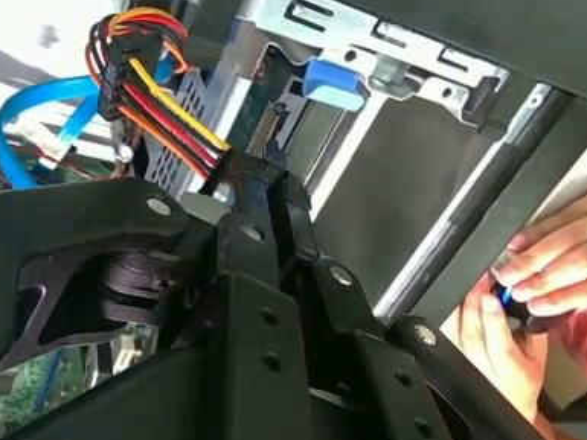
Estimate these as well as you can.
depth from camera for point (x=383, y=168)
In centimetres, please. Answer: 27.3 centimetres
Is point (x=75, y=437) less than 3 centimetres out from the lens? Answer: No
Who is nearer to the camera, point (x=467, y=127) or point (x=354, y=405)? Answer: Point (x=354, y=405)
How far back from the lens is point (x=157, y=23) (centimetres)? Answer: 18.2 centimetres
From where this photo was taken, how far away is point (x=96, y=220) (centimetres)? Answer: 9.8 centimetres
